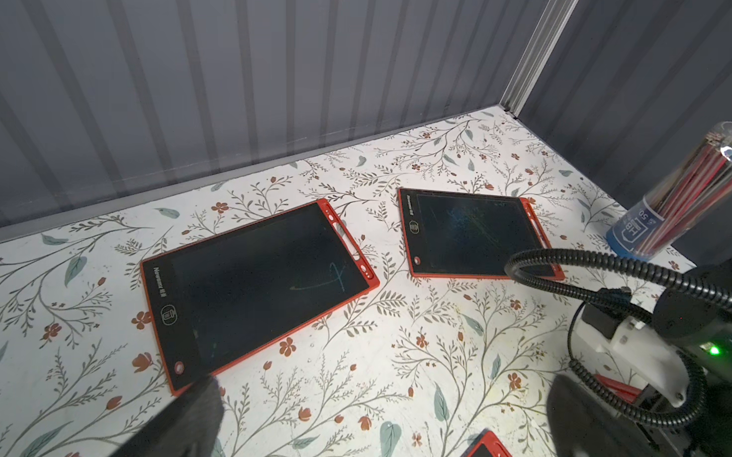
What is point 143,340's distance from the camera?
1.095 feet

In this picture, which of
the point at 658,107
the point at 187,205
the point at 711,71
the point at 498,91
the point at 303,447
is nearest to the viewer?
the point at 303,447

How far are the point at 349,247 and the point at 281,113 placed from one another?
21.0cm

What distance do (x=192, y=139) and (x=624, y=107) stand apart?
722 mm

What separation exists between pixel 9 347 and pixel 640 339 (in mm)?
531

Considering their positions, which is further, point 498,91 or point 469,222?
point 498,91

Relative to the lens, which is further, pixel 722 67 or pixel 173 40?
pixel 722 67

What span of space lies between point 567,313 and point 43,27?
0.615 meters

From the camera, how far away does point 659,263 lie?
1.668 feet

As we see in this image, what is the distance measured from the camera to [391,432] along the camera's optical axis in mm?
321

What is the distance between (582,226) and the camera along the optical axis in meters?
0.527

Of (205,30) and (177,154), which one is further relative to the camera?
(177,154)

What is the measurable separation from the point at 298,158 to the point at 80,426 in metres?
0.353

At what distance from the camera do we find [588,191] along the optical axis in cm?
58.5

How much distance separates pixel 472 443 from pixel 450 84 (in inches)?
21.39

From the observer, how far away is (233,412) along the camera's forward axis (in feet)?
1.022

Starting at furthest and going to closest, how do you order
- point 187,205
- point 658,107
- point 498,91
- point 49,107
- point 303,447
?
point 498,91
point 658,107
point 187,205
point 49,107
point 303,447

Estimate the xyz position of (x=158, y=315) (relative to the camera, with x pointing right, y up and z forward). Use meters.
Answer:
(-0.202, -0.078, 0.346)

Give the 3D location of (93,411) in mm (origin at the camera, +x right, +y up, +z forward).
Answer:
(-222, -139, 298)

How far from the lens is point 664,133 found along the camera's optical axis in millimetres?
542

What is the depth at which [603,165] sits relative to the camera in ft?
2.112

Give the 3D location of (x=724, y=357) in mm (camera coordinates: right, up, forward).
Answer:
(205, -68, 187)

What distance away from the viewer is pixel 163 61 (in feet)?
1.175
